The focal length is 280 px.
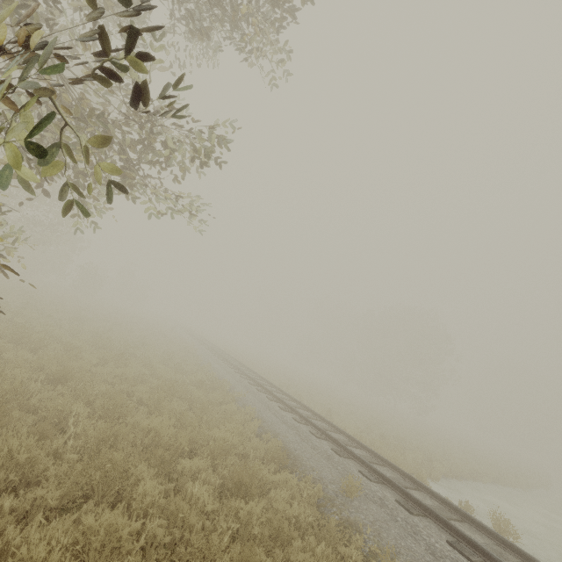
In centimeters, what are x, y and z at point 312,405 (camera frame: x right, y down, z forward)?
(201, 801, 1812)

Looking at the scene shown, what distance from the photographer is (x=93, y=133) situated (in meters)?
5.73

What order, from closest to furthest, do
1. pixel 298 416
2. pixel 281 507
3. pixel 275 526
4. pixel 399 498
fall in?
pixel 275 526
pixel 281 507
pixel 399 498
pixel 298 416

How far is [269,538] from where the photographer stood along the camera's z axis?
441cm

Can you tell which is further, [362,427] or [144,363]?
[362,427]

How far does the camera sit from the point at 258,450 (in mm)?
7184

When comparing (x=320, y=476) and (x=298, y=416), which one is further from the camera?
(x=298, y=416)

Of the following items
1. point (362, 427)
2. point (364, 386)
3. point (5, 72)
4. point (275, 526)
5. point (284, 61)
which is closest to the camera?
point (5, 72)

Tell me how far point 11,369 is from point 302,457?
735cm

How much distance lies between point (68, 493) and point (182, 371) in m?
9.56

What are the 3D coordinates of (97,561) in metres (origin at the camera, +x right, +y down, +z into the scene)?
(-2.05, 3.13, 3.13)

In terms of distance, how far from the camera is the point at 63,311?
50.5 feet

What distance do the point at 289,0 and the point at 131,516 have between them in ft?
31.2

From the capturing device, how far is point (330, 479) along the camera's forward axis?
22.4ft

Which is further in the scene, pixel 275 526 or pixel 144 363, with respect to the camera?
pixel 144 363

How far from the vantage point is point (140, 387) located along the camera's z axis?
833 cm

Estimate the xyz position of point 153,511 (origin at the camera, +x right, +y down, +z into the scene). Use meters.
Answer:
(-1.77, 3.19, 3.89)

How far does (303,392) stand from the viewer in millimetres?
20844

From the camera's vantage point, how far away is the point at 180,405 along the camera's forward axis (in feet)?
27.8
